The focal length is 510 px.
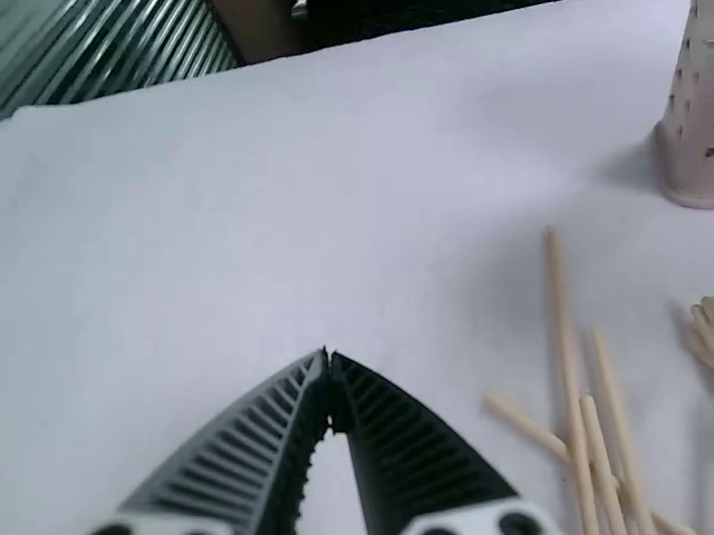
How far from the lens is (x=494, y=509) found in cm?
7.8

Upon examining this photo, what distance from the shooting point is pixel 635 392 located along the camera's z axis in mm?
202

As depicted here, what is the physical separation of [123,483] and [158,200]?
7.34 inches

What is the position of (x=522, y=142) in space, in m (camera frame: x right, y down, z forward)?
(0.102, -0.069, 0.296)

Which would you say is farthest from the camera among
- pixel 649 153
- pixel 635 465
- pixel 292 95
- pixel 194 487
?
pixel 292 95

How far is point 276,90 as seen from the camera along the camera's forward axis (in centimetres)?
39.8

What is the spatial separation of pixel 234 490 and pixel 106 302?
252 millimetres

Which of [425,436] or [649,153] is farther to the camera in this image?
[649,153]

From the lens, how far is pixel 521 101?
0.318m

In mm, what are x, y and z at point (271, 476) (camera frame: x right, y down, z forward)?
(-13, 38, 89)

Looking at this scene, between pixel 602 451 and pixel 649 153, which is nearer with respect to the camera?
pixel 602 451

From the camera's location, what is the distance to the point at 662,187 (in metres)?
0.251

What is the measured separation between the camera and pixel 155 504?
83 millimetres

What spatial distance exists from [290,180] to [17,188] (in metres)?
0.233

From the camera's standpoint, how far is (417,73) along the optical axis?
0.365m

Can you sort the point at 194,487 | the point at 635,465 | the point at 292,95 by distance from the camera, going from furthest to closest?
1. the point at 292,95
2. the point at 635,465
3. the point at 194,487

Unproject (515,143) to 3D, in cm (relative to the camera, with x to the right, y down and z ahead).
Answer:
(9.9, -6.9, 29.7)

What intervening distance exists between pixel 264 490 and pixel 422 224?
0.684 ft

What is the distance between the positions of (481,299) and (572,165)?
0.096 meters

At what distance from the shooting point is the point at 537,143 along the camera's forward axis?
0.292 metres

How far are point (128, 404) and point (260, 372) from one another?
0.072 metres

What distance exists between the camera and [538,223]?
259mm

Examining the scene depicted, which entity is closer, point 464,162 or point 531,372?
point 531,372
